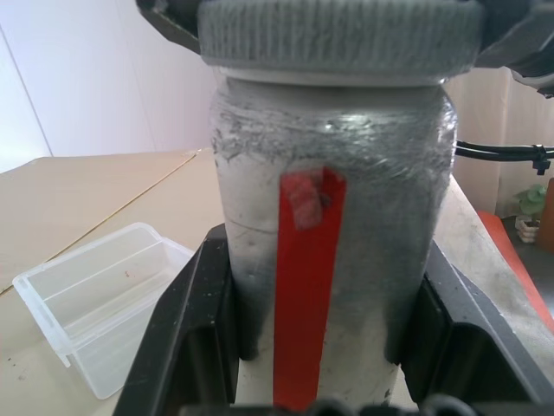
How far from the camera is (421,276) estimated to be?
66mm

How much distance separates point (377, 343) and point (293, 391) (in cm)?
2.0

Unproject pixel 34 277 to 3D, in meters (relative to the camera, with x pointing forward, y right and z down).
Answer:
(0.224, -0.163, 0.047)

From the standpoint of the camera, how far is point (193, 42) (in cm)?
6.2

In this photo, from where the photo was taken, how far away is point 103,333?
0.567 ft

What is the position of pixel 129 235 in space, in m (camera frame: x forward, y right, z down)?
(0.269, -0.118, 0.022)

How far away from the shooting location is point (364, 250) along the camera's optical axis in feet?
0.187

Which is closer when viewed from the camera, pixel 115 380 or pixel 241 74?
pixel 241 74

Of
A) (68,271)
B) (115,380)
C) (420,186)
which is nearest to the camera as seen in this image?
(420,186)

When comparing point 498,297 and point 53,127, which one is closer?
point 498,297

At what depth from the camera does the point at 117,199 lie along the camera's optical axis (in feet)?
1.556

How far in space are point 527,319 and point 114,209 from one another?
0.436 metres

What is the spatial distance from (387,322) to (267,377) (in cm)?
2.9

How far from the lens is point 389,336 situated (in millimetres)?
67

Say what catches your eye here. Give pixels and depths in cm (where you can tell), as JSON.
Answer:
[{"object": "red strip", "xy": [328, 260], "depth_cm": 5.7}, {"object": "shallow clear plastic box", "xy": [95, 295]}]

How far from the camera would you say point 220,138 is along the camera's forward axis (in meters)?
0.060

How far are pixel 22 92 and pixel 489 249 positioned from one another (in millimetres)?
939

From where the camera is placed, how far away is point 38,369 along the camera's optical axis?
20.9 cm
